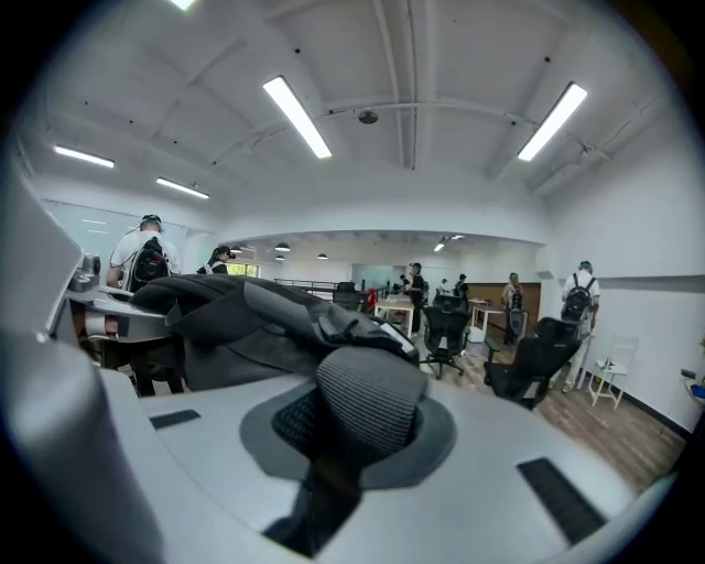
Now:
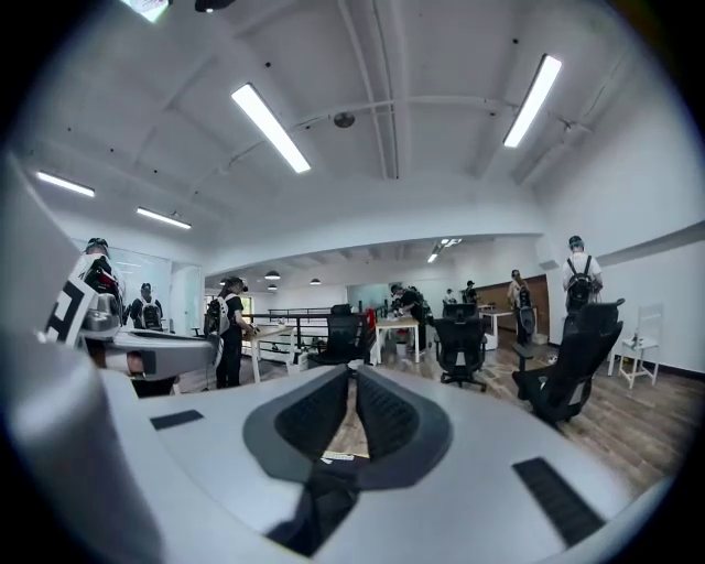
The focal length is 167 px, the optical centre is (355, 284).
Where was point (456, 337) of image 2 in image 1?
[442, 324]
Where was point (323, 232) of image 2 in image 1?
[336, 213]
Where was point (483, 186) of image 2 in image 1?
[495, 189]
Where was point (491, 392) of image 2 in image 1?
[467, 378]
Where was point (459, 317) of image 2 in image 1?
[446, 307]
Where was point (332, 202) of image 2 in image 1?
[348, 184]
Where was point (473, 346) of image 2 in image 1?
[455, 334]
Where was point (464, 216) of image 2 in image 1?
[471, 215]
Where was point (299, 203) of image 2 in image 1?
[316, 182]
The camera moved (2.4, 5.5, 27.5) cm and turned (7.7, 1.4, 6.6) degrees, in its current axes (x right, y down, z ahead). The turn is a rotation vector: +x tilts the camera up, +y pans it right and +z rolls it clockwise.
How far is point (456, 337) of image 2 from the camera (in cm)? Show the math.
Match in image 1: (442, 324)
Lens distortion: too large to triangulate
Depth by eye ≈ 150.9 cm
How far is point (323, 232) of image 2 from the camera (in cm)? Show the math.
Match in image 1: (336, 213)
Lens distortion: small
Corrected for the turn = (336, 213) rotated by (-7.7, -1.4, -6.6) degrees = (326, 241)
Shift in y = 241 − 232 = 9 px, too small to triangulate
Depth by eye ≈ 298.7 cm
